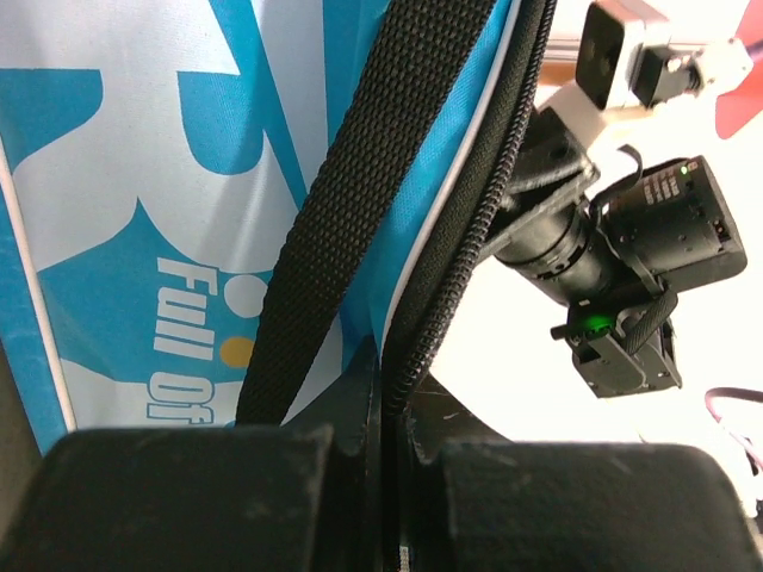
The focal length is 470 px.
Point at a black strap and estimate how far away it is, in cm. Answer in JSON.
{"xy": [425, 42], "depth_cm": 10.1}
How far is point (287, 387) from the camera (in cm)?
13.3
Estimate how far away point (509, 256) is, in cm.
27.3
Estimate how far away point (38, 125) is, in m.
0.156
